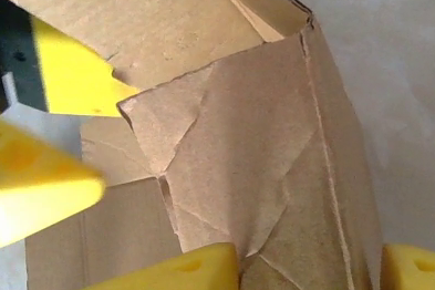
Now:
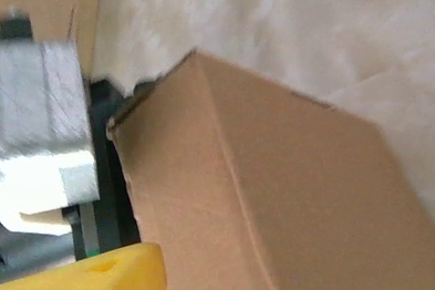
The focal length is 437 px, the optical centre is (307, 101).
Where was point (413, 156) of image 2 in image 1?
out of view
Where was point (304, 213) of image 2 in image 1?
moved
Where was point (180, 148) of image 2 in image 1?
moved
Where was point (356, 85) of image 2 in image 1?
[401, 0]
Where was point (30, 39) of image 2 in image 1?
moved
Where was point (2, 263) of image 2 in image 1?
out of view
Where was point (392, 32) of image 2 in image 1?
out of view
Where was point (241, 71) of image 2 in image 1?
moved
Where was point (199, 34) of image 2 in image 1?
out of view
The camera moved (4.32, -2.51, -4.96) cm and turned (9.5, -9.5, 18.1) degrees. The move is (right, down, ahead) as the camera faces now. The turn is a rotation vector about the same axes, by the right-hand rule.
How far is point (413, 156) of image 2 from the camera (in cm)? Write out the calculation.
Match in image 1: out of view, so can't triangulate
Depth ≈ 25.3 cm
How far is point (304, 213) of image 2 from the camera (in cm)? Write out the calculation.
Match in image 1: it moved, so can't triangulate
Depth ≈ 14.3 cm
